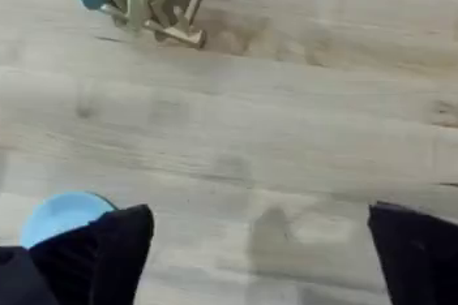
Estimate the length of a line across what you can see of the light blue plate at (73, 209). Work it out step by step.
Actual size ≈ 9.2 cm
Edge pixels: (23, 230), (102, 197)
Apparent size = √((102 - 23)² + (230 - 197)²) = 86 px
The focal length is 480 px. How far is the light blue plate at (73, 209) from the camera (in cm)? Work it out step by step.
Distance = focal length × actual size / apparent size = 480 × 9.2 / 86 = 51.3 cm
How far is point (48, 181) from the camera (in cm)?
51.3
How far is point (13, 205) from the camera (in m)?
0.51
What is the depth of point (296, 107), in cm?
50.3
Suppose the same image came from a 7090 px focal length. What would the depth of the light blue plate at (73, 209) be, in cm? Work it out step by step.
Distance = focal length × actual size / apparent size = 7090 × 9.2 / 86 = 758.5 cm
